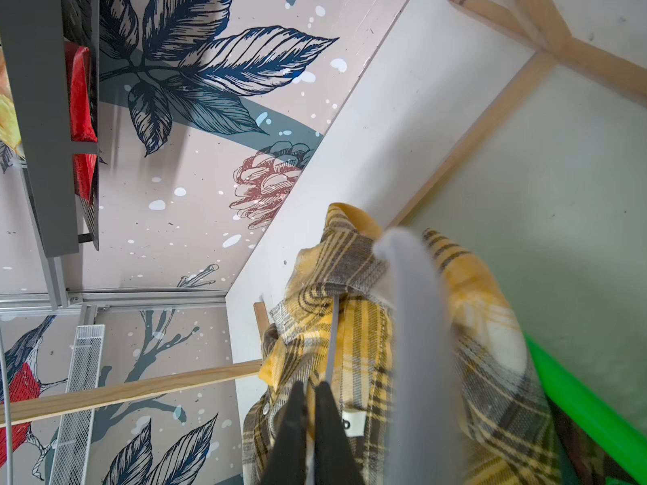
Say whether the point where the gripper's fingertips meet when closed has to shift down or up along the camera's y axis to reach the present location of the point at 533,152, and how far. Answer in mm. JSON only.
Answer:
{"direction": "up", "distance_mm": 123}

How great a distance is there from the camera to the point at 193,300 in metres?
0.849

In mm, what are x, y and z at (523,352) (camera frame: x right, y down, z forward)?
(102, 53, 147)

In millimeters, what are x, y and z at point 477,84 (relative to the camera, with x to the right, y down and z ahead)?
(159, -153, 290)

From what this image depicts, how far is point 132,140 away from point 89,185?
0.611 feet

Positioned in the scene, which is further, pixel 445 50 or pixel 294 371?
pixel 445 50

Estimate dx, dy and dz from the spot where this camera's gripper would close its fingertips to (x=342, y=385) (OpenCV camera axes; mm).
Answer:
(17, 39, 88)

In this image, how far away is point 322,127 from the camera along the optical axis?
530 millimetres

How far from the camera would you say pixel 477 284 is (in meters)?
0.159

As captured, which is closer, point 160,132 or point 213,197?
point 160,132

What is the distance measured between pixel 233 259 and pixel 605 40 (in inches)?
30.43

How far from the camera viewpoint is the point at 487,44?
28.5 centimetres

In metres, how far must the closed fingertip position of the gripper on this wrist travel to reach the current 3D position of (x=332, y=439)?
0.026

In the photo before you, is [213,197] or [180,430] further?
[180,430]

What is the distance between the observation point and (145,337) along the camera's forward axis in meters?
0.743

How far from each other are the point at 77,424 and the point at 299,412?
0.764m

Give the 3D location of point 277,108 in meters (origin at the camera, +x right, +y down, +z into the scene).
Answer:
(-0.084, -0.225, 0.485)

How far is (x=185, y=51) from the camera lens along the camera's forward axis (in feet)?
1.250

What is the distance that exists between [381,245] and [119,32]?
1.421 ft

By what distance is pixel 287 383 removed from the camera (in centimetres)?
21.0

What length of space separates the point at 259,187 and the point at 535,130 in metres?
0.492

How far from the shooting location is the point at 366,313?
0.609ft

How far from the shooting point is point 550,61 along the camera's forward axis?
0.772ft

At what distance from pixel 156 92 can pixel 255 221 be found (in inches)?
13.45

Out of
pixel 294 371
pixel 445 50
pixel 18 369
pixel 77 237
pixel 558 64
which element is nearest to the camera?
pixel 294 371

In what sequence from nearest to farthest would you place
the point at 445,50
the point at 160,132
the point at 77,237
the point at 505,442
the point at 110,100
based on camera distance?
1. the point at 505,442
2. the point at 445,50
3. the point at 77,237
4. the point at 110,100
5. the point at 160,132

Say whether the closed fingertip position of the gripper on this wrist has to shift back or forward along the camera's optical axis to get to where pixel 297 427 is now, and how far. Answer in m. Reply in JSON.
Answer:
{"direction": "back", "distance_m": 0.023}
